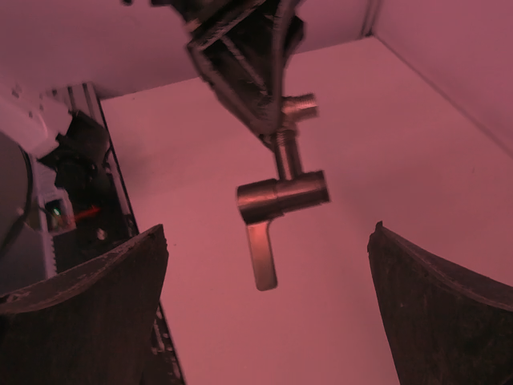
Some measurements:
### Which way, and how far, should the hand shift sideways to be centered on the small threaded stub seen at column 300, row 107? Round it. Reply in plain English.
About 2 centimetres right, I think.

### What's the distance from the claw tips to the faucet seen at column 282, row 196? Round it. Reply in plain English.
Distance is 9 centimetres.

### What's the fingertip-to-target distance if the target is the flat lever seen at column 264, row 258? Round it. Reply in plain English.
I estimate 10 centimetres.

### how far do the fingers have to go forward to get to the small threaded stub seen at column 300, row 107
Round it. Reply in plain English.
It's 13 centimetres.

